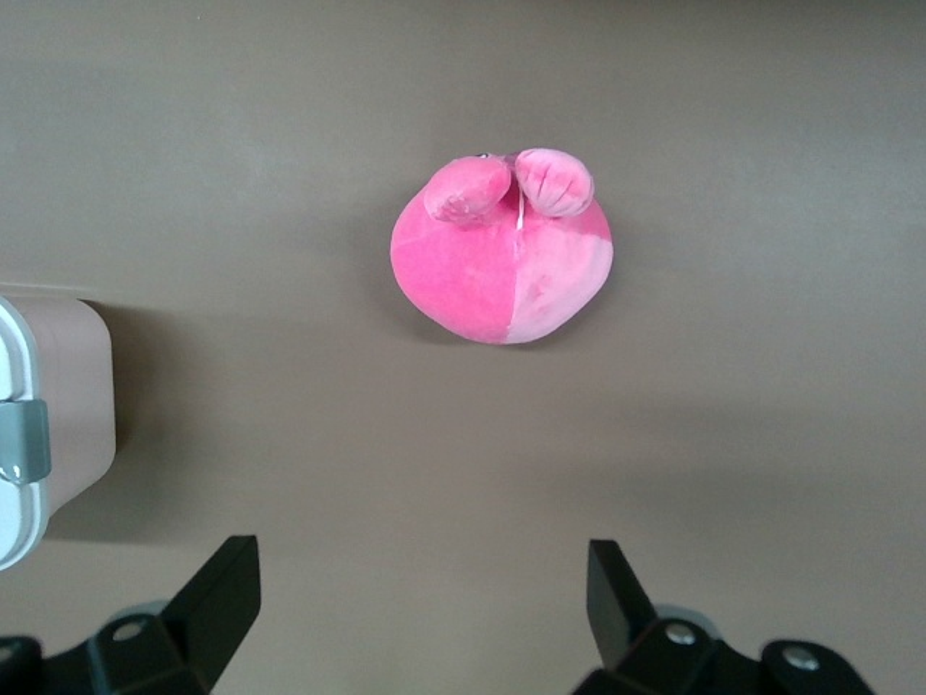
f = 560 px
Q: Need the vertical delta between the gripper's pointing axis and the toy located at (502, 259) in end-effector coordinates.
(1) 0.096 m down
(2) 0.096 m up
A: (2) 0.096 m up
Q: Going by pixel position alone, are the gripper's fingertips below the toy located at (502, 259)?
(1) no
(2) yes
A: (2) yes
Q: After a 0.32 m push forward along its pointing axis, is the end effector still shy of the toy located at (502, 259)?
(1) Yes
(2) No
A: (2) No
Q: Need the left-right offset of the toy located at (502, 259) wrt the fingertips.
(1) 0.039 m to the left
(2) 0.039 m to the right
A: (2) 0.039 m to the right
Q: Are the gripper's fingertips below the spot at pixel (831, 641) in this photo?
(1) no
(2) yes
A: (1) no
